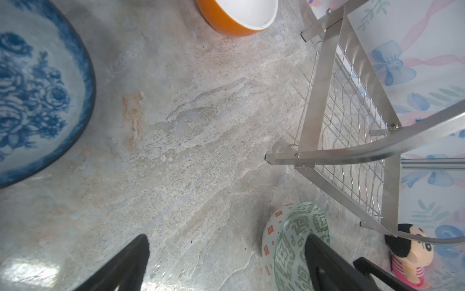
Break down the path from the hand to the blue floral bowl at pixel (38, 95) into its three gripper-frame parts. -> Left by 13.9 cm / up by 6.7 cm / forward by 6.4 cm
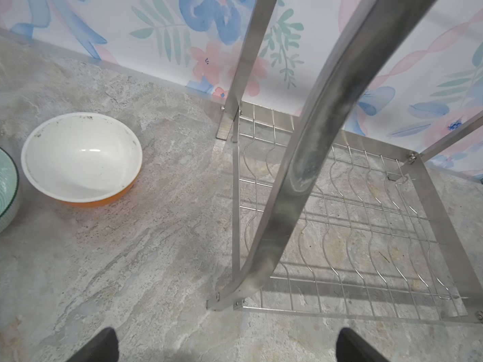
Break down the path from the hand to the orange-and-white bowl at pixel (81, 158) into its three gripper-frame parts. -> Left by 18.6 cm / up by 1.0 cm / forward by 22.8 cm
